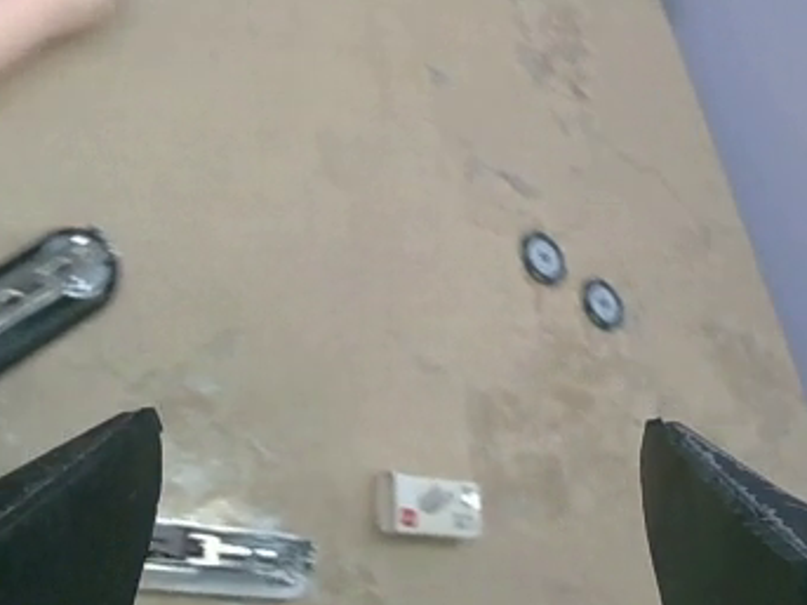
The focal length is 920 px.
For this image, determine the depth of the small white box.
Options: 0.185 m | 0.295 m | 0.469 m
0.469 m
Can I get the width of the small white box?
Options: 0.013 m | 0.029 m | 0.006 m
0.029 m
